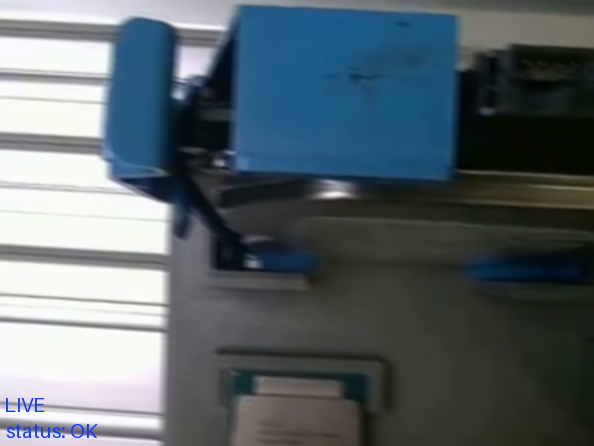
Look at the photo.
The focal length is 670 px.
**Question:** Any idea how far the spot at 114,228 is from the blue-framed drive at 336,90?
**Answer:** 17.4 cm

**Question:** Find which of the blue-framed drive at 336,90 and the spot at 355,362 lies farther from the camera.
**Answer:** the spot at 355,362

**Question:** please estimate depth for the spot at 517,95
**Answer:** 8.6 cm

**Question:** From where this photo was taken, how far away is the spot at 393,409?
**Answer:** 22.8 cm

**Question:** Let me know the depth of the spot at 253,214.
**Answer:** 11.1 cm

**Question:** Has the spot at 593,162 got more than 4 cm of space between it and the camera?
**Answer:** yes

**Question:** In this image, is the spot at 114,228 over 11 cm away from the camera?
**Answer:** yes

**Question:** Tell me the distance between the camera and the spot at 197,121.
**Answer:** 8.3 cm

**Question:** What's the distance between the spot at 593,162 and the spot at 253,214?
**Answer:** 5.1 cm

